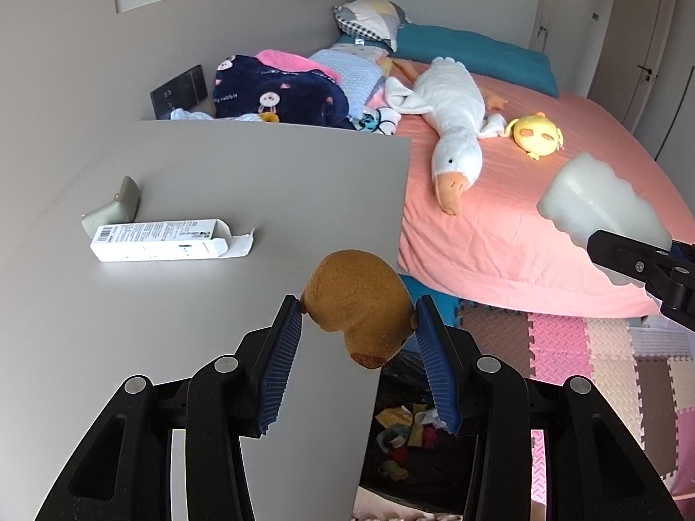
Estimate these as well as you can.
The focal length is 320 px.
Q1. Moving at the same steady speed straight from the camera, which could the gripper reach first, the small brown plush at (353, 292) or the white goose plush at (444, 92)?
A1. The small brown plush.

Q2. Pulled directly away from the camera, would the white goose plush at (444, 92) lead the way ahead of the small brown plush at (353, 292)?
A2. Yes.

